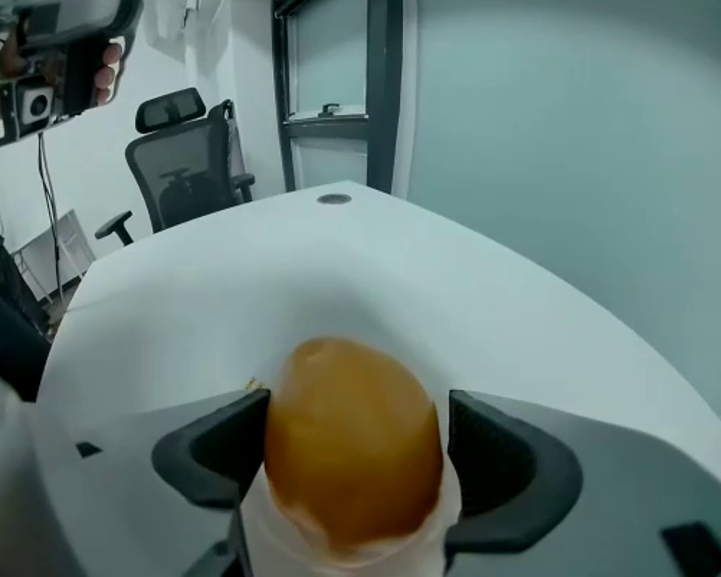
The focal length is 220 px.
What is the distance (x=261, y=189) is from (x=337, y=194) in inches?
50.95

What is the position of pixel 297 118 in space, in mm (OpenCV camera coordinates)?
(-407, -1100, 1164)

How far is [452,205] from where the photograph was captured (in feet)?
2.512

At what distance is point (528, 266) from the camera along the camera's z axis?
29.5 cm

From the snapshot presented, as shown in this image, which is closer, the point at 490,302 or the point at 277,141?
the point at 490,302

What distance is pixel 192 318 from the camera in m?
0.203

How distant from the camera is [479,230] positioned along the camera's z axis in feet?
2.375

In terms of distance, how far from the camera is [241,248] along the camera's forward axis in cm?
30.1

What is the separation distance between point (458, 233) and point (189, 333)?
409 millimetres

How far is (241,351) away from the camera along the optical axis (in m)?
0.181

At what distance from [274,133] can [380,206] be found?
4.598 feet

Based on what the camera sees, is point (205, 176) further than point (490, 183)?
Yes

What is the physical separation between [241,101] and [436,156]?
1.261 metres

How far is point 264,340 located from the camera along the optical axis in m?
0.192

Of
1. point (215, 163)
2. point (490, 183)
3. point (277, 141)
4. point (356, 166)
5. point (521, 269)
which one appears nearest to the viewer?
point (521, 269)

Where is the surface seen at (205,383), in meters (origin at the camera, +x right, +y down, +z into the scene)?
(-0.133, 0.082, 0.155)

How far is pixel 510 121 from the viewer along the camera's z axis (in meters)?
0.473
